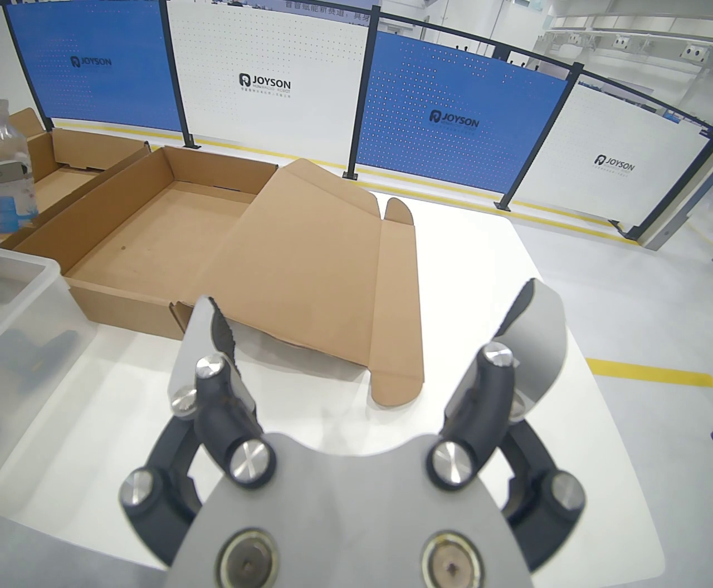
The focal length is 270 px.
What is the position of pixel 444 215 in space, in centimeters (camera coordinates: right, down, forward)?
(18.9, -14.4, 56.1)

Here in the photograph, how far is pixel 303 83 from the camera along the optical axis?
6.579 ft

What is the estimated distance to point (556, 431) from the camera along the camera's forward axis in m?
0.282

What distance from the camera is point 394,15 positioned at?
5.730 ft

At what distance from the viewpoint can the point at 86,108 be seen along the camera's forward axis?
7.156 ft

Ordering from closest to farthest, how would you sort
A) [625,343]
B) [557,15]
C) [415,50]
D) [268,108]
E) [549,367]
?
[549,367], [625,343], [415,50], [268,108], [557,15]

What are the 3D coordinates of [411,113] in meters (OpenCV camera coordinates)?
(0.451, -1.359, 2.077)

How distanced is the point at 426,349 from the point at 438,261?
0.585ft

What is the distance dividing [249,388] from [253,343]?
0.052 metres

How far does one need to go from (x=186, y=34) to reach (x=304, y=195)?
2479 millimetres

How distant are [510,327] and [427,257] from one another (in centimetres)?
38.3

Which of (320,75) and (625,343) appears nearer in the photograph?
(625,343)

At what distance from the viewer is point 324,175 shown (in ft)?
1.597

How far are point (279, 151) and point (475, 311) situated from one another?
256.3cm

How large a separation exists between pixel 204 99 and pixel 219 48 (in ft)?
1.401

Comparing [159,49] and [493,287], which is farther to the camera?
[159,49]

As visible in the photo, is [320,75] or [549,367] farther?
[320,75]

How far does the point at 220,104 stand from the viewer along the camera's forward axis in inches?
85.05

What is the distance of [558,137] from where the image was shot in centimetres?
204.5

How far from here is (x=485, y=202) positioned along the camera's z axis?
249.2cm

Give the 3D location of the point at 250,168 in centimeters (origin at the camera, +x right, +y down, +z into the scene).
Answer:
(-18.6, -20.5, 46.9)

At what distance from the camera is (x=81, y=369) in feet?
0.815

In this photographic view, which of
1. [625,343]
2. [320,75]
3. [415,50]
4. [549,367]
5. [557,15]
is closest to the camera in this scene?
[549,367]
